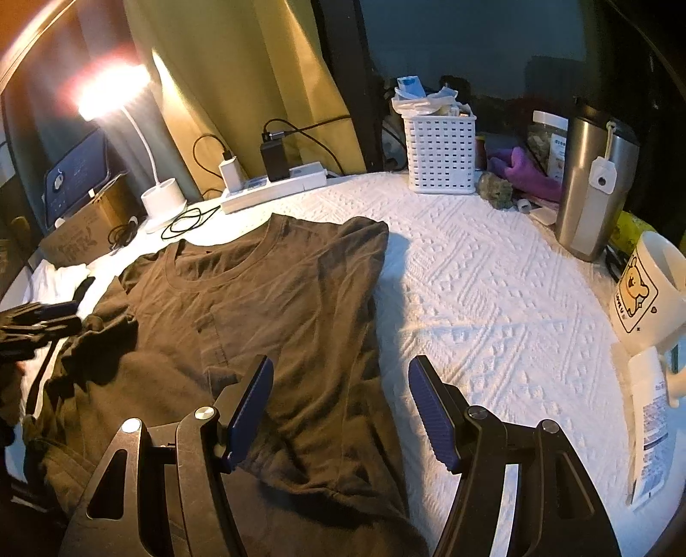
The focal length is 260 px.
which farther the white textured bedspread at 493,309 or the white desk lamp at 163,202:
the white desk lamp
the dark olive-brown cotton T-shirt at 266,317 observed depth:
21.9 centimetres
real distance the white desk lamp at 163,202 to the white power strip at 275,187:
27.4 centimetres
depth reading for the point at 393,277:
23.7 centimetres
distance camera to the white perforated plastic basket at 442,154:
29.5 centimetres
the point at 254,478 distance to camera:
13.0 centimetres
